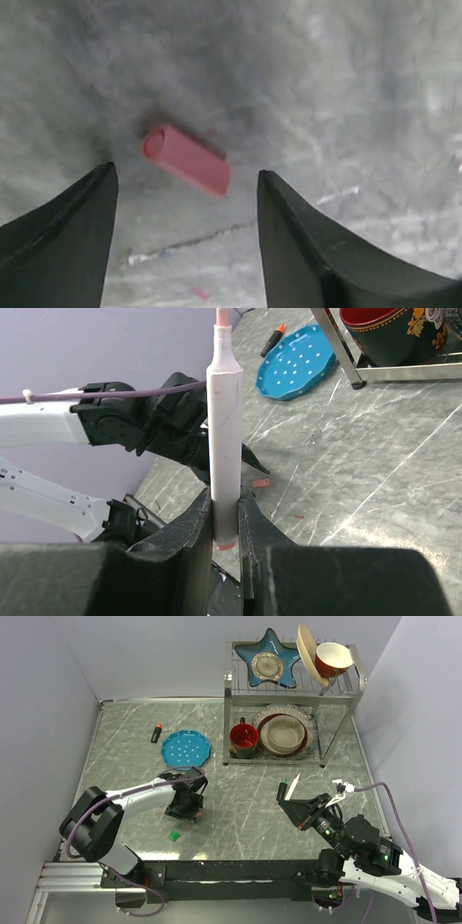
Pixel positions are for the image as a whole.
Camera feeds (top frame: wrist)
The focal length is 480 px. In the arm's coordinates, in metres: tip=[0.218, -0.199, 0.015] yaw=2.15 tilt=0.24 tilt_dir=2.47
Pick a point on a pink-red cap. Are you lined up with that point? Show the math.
Pink-red cap: at (186, 160)
Where the gripper would land: (187, 177)
Gap right in the image ≈ -0.001 m
Gap up in the image ≈ 0.008 m
Image right, in the arm's axes = (cos(yaw), sin(yaw)) = (cos(2.15), sin(2.15)) = (-0.547, 0.837)
Image up, in the arm's axes = (-sin(yaw), cos(yaw)) = (-0.837, -0.547)
Move = gap right × image right + gap up × image up = -0.001 × (-0.547, 0.837) + 0.008 × (-0.837, -0.547) = (-0.006, -0.005) m
Target = tip + move = (0.218, -0.199) + (-0.006, -0.005) = (0.212, -0.204) m
Length of the move = √((-0.006)² + (-0.005)²) = 0.008 m
Lined up (within 0.02 m)? 0.008 < 0.02, so yes
